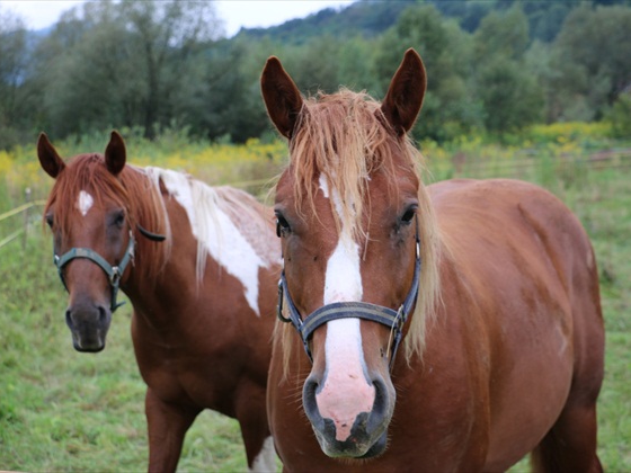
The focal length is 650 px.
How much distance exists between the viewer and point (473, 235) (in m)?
2.61

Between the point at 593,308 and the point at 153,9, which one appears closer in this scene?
the point at 593,308

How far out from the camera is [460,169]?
13.8m

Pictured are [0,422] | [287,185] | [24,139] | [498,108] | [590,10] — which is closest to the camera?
[287,185]

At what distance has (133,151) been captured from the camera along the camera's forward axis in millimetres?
10500

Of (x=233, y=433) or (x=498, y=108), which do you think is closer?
(x=233, y=433)

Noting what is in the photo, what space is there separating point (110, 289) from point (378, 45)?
23932 millimetres

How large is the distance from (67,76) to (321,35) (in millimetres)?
12648

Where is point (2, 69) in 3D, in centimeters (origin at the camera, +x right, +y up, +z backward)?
(-770, 412, -1591)

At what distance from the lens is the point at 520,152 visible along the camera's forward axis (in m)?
18.0

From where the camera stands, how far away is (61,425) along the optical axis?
429 centimetres

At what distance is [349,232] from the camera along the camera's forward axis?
4.71 feet

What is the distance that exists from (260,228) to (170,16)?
25.4 metres

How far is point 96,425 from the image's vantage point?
4371 millimetres

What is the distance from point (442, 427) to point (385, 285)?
55 cm

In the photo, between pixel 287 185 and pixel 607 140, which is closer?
pixel 287 185

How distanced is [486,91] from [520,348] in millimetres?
30026

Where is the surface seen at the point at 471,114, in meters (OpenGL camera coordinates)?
(5.89, 4.62, -24.39)

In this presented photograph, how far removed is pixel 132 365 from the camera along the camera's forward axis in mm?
5398

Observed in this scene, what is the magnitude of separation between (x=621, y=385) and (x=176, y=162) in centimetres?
730

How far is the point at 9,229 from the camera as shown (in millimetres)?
7348

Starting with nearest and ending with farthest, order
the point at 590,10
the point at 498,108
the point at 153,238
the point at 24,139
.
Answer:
the point at 153,238 → the point at 24,139 → the point at 498,108 → the point at 590,10

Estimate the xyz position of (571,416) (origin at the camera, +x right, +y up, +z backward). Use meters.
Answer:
(1.16, -0.81, -2.91)
